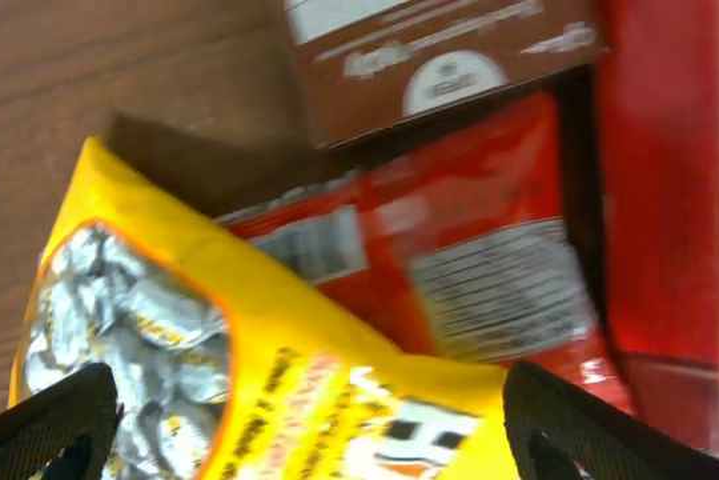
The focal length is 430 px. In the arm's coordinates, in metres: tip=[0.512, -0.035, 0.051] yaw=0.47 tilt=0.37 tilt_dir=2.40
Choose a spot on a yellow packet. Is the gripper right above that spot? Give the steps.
Yellow packet: at (280, 387)
Spot straight below the gripper: (307, 383)
Error right in the image ≈ -0.007 m
Error up in the image ≈ -0.002 m
Image right, in the arm's axes = (cos(yaw), sin(yaw)) = (cos(0.47), sin(0.47)) = (0.892, 0.453)
Image up, in the arm's axes = (-sin(yaw), cos(yaw)) = (-0.453, 0.892)
Move = error right × image right + error up × image up = -0.007 × (0.892, 0.453) + (-0.002) × (-0.453, 0.892) = (-0.005, -0.005) m
Target = tip + move = (0.512, -0.035) + (-0.005, -0.005) = (0.507, -0.040) m
Distance to move = √((-0.005)² + (-0.005)²) = 0.007 m
Lined up (within 0.02 m)? 0.007 < 0.02, so yes
